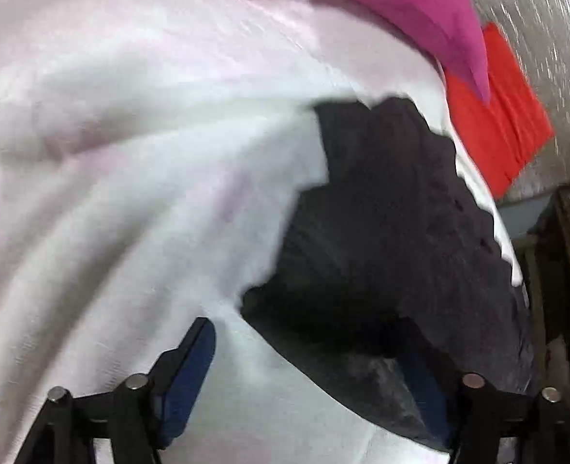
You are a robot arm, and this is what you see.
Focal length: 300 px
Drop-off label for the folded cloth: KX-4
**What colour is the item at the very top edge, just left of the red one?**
It is magenta pink.

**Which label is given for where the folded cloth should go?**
Label KX-4

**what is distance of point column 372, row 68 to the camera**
310mm.

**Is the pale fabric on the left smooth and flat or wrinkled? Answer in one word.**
Wrinkled

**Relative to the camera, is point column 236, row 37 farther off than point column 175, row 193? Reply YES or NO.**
YES.

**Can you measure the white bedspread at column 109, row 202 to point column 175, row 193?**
30mm.

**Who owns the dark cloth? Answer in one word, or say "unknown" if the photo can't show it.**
Unknown

